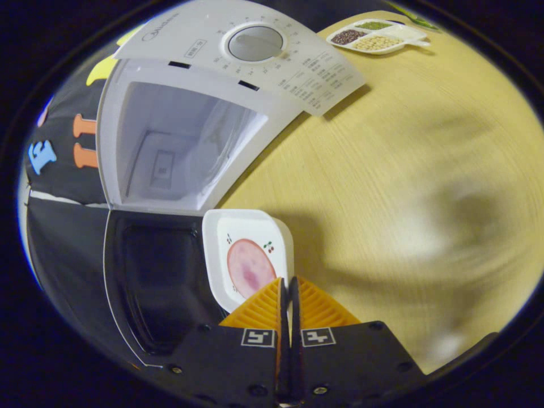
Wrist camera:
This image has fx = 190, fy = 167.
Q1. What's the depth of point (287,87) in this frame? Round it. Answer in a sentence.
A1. Relative to the camera, point (287,87) sits at a depth of 13 centimeters.

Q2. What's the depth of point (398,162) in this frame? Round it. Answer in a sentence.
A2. Relative to the camera, point (398,162) sits at a depth of 13 centimeters.

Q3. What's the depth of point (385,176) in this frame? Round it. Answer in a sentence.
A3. Relative to the camera, point (385,176) sits at a depth of 14 centimeters.

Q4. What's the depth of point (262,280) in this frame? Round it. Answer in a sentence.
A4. Relative to the camera, point (262,280) sits at a depth of 17 centimeters.

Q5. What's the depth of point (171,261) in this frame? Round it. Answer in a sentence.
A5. Relative to the camera, point (171,261) sits at a depth of 31 centimeters.

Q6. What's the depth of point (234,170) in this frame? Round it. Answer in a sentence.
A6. Relative to the camera, point (234,170) sits at a depth of 30 centimeters.

